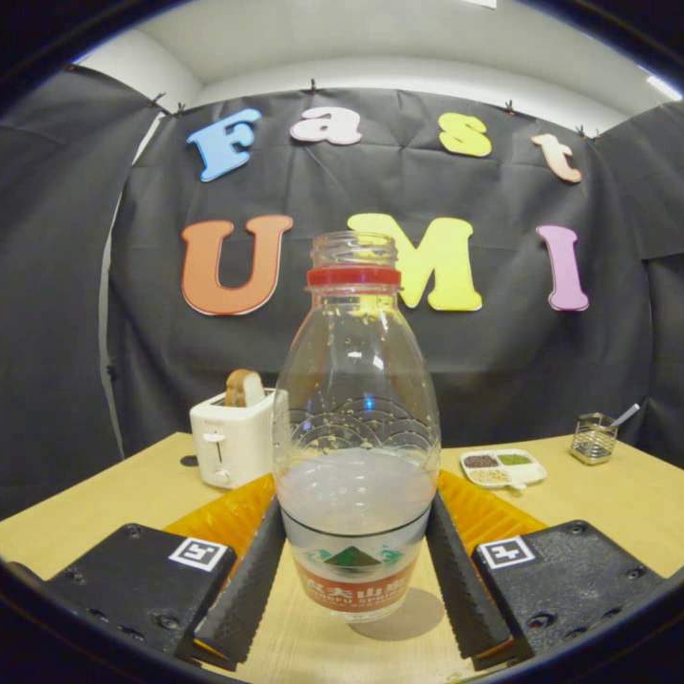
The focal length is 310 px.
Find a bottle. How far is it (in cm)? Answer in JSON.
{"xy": [355, 407], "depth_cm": 9.2}
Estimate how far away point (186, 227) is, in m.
0.701
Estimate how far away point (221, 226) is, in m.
0.703
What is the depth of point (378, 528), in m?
0.089
